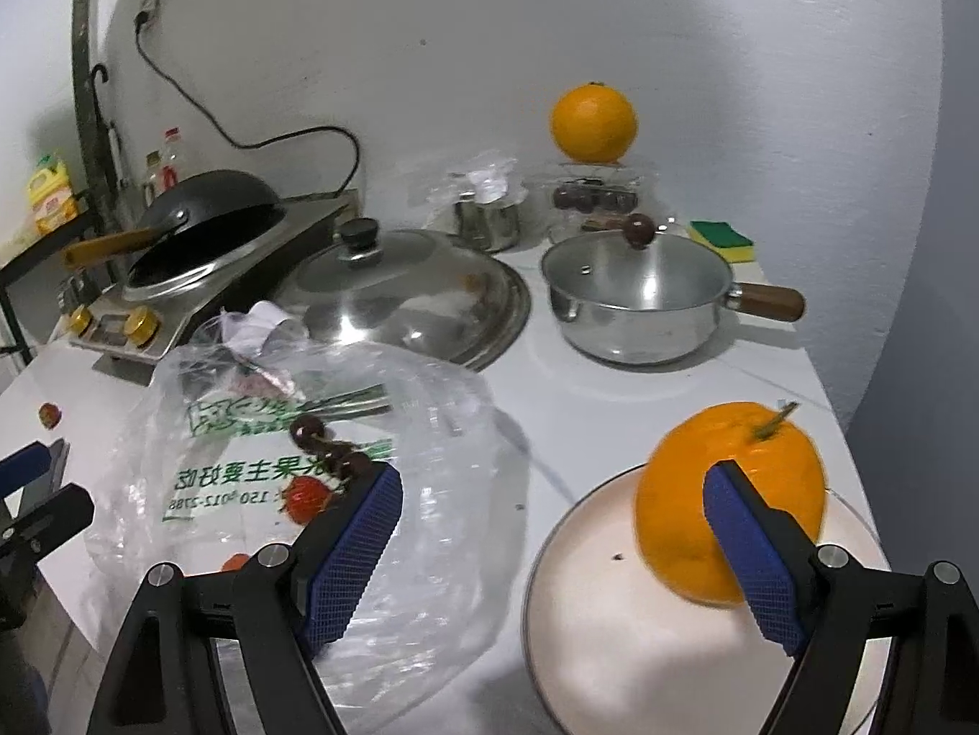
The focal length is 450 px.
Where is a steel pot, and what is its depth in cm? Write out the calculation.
Location: (644, 286)
Endpoints: (651, 221), (693, 351)
Span in pixels = sqrt((693 - 651)^2 + (351 - 221)^2) = 137 px
Real span ≈ 11.2 cm
Distance from the camera = focal length * real span / span in pixels = 450 * 11.2 / 137 = 36.8 cm
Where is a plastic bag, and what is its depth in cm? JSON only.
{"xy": [208, 403], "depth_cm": 30.1}
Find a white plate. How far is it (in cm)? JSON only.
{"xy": [664, 685], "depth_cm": 15.4}
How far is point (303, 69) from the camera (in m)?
0.555
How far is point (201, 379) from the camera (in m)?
0.301
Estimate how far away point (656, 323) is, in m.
0.323
